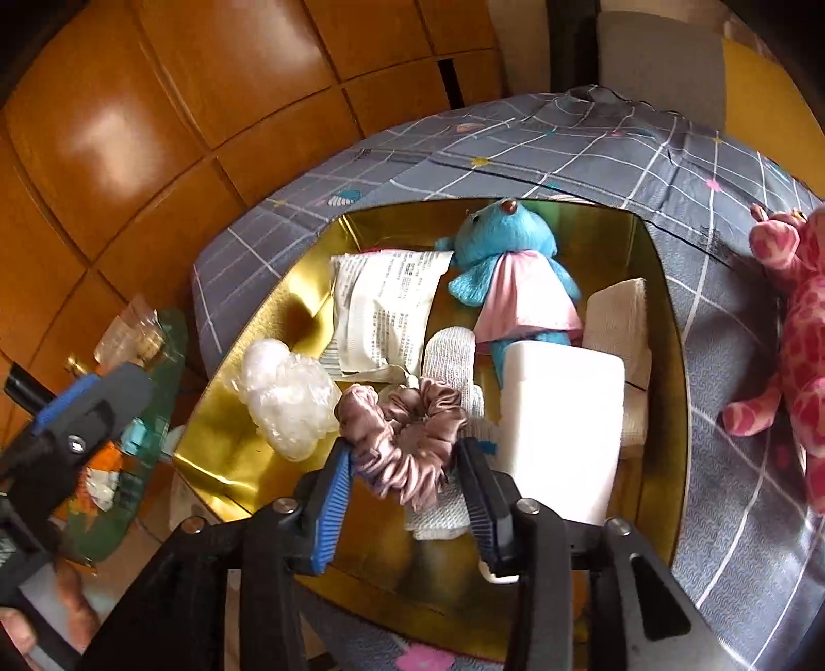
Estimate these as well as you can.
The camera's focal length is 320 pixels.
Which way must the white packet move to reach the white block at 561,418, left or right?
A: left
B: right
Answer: B
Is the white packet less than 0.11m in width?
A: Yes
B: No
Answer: A
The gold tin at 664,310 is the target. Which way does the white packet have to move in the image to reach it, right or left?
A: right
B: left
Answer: A
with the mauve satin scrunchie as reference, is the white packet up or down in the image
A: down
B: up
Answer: B
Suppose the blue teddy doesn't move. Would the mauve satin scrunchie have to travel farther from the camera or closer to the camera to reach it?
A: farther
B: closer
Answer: A
